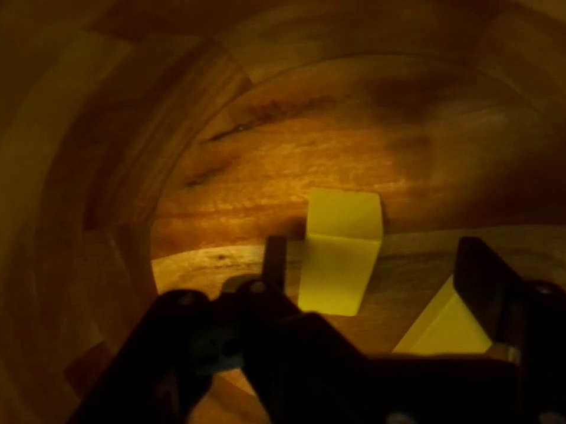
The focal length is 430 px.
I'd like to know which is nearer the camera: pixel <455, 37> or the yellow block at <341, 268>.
pixel <455, 37>

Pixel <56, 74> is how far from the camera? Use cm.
Depth: 10.0 centimeters.

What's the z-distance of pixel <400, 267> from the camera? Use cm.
19.4 centimeters from the camera.

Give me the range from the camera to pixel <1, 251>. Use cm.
It's roughly 13.1 centimeters from the lens.

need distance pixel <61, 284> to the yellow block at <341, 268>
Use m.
Looks like 0.107 meters.

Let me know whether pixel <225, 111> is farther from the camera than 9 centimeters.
Yep

